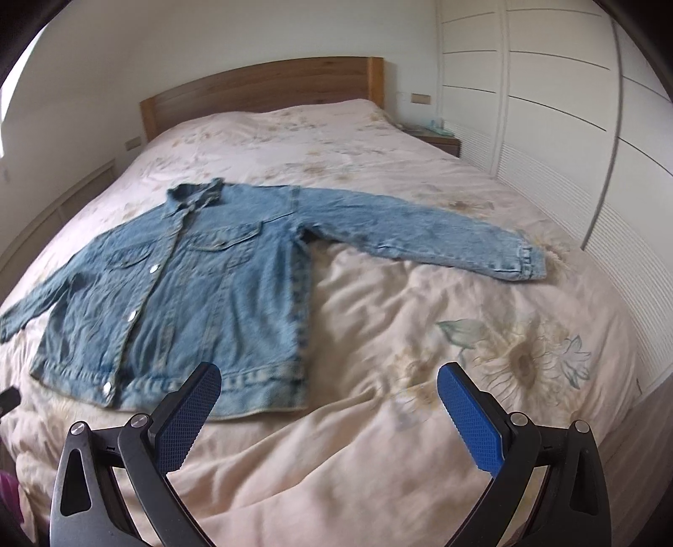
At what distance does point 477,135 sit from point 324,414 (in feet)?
5.984

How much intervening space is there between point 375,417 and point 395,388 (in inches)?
1.43

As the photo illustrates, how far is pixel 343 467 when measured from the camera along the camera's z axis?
0.497ft

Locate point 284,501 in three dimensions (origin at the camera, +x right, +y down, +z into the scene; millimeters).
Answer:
(-33, 147, 129)

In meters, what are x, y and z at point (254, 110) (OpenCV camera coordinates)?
(-0.533, -1.219, 1.430)

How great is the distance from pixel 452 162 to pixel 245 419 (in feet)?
2.691

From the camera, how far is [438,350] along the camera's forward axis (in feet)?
0.793

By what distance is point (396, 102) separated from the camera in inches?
61.81

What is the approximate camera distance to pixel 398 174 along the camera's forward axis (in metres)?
0.580

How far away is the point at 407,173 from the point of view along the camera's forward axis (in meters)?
0.587

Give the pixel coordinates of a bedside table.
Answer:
[437, 139]

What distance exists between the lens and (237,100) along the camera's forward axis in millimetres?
1366

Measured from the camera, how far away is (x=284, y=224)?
0.393 metres

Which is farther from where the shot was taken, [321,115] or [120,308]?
[321,115]

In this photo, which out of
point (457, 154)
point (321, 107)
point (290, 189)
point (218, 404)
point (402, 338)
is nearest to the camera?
point (218, 404)

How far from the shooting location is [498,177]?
1235mm

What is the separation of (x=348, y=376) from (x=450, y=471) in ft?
0.410

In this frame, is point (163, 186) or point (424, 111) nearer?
point (163, 186)
